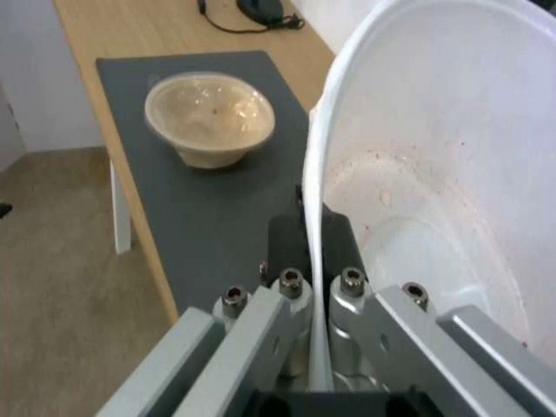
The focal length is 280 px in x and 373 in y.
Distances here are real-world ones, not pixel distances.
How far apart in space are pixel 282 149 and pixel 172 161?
223 millimetres

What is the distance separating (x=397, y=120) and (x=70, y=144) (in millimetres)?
1576

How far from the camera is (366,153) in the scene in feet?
0.660

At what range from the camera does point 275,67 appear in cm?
73.7

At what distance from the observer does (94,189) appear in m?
1.285

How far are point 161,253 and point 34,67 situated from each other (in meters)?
1.099

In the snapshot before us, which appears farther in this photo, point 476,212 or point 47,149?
point 47,149

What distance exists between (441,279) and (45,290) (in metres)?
1.311

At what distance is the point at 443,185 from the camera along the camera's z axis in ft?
0.701

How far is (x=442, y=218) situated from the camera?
0.212m

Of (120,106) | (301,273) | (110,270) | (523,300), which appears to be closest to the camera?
(301,273)

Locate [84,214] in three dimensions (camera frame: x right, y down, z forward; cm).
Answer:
(-85.2, 2.1, 121.6)

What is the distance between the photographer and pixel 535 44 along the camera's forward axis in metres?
0.170

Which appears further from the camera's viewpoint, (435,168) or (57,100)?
(57,100)

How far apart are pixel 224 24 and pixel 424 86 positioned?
686 millimetres

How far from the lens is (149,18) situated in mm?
662

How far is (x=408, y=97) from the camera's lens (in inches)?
7.53

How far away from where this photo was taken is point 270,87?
27.14 inches

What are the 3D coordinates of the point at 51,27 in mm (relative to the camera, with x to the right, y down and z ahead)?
(-825, -491, 1009)

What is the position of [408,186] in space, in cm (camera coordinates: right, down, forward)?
(9.7, -1.2, 21.1)

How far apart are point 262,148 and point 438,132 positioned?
1.335 feet

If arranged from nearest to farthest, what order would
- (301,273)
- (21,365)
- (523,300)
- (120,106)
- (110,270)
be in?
1. (301,273)
2. (523,300)
3. (120,106)
4. (21,365)
5. (110,270)

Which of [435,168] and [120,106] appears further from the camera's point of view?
[120,106]
